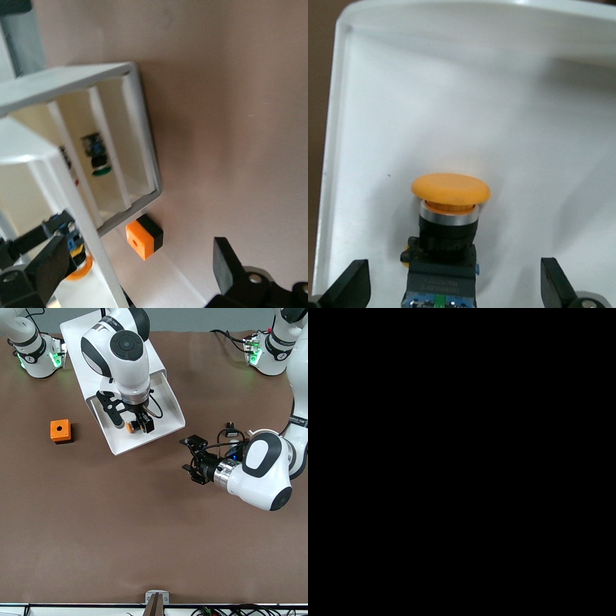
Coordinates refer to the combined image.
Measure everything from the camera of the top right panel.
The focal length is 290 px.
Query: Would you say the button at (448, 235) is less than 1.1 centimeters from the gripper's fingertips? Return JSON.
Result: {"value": false}
